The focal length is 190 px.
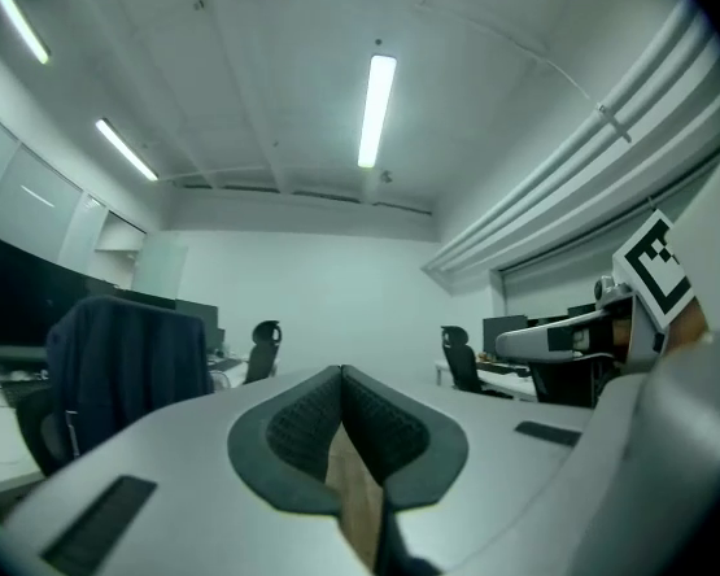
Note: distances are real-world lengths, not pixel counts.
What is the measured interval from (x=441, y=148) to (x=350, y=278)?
2504 millimetres

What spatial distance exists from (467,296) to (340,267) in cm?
213.7

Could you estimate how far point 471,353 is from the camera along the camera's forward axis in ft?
4.83

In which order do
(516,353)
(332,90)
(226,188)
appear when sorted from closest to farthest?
1. (516,353)
2. (332,90)
3. (226,188)

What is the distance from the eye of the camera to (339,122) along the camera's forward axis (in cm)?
211.2

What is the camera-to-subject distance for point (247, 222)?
3247mm

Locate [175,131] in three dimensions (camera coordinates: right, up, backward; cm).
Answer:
(-280.6, 237.5, -170.2)

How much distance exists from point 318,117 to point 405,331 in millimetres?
3476

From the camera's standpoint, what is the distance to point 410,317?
10.968ft

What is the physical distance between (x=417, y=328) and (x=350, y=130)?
324.8 cm

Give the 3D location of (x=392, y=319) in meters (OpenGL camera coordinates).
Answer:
(0.542, -0.533, -3.291)

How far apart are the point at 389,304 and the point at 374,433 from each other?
10.833 feet

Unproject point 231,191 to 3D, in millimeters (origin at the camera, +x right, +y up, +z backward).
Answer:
(-2673, 2003, -3319)

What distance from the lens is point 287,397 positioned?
72 mm

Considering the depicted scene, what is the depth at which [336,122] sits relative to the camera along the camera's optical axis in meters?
2.11

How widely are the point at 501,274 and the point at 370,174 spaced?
2.51 m

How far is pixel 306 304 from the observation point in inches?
123.57

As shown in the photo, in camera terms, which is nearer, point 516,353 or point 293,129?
point 516,353

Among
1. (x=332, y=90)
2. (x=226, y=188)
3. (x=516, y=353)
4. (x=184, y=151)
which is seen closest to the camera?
(x=516, y=353)

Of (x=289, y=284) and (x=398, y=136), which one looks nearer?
(x=398, y=136)

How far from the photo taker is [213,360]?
1390 mm

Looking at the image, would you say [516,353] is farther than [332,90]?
No

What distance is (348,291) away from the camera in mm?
3288
